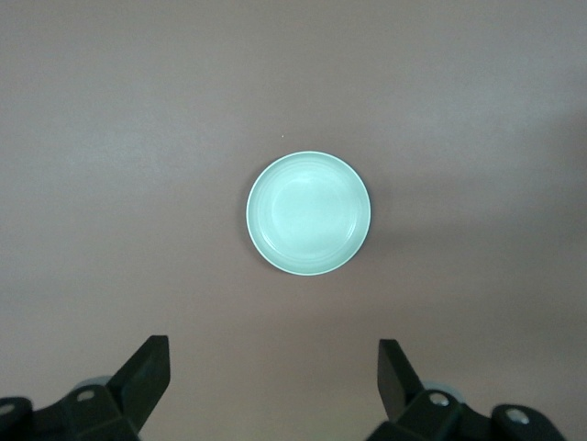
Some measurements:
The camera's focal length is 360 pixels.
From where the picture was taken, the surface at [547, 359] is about 0.57 meters away.
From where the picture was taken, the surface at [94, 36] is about 0.49 meters away.
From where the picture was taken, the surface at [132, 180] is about 0.52 meters away.
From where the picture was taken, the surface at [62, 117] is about 0.51 meters away.
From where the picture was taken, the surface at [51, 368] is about 0.57 meters away.
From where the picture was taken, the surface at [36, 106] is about 0.51 meters away.
